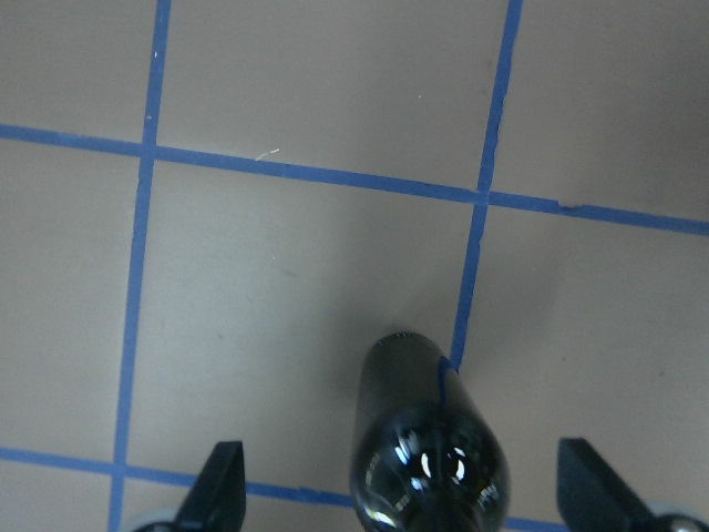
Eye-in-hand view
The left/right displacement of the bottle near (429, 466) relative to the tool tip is 16 mm to the right.
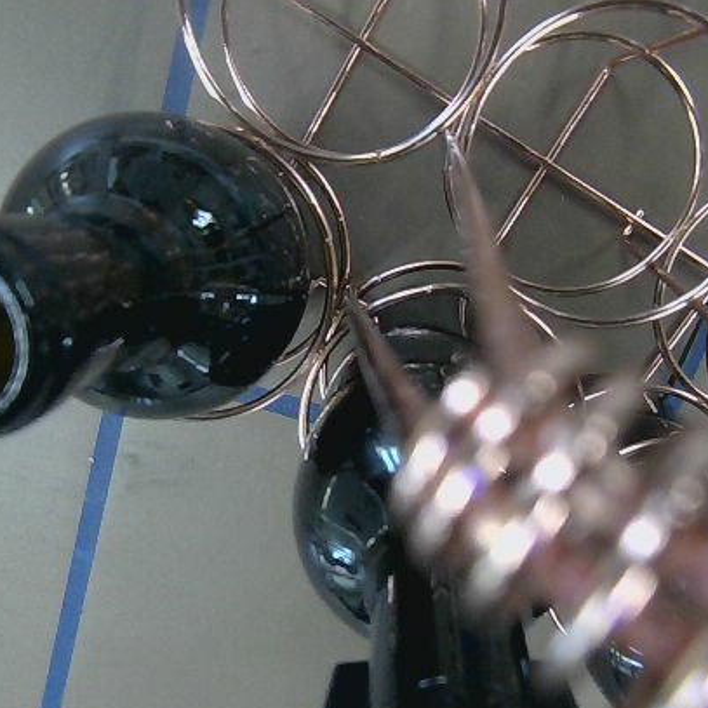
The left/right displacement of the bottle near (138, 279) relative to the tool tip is 64 mm to the left.
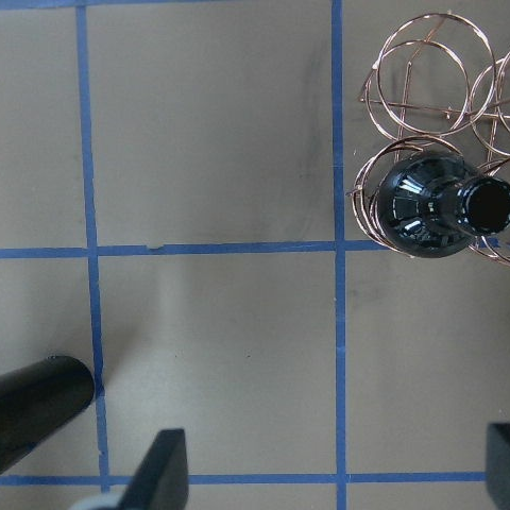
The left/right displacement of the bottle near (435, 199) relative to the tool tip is 67 mm to the right.
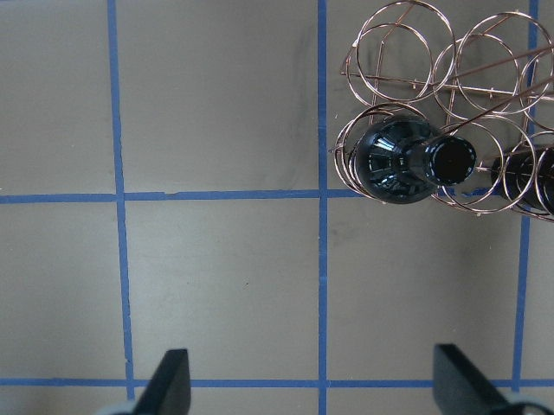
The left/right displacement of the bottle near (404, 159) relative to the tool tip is 74 mm to the right.
